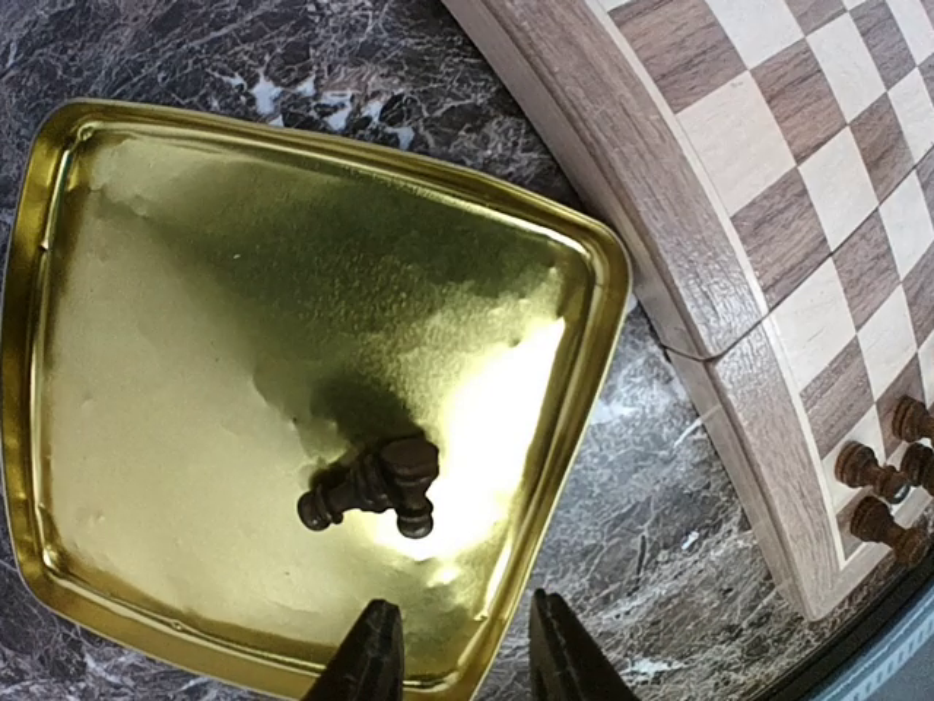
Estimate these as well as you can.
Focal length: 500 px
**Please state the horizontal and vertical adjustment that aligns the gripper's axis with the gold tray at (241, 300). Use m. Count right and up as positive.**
[-0.060, 0.048]

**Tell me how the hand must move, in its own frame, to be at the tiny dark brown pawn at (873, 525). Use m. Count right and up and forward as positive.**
[0.149, -0.023, 0.032]

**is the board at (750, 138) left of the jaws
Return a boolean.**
False

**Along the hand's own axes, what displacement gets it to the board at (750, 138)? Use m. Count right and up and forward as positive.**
[0.074, 0.094, 0.058]

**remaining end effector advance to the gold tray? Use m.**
0.059

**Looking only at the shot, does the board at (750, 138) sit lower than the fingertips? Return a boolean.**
False

